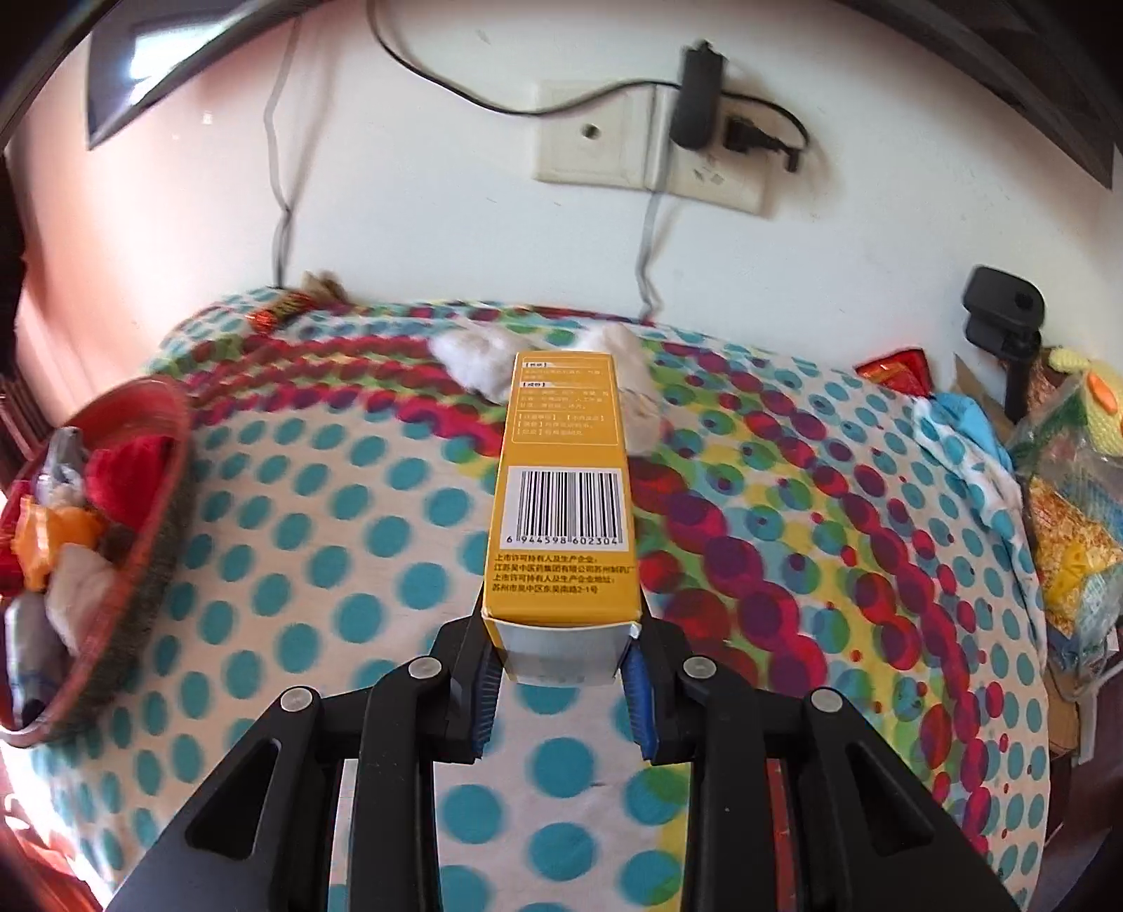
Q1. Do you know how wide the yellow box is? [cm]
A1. 2.8 cm

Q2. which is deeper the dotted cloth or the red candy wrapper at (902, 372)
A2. The red candy wrapper

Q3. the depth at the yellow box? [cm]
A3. 7.9 cm

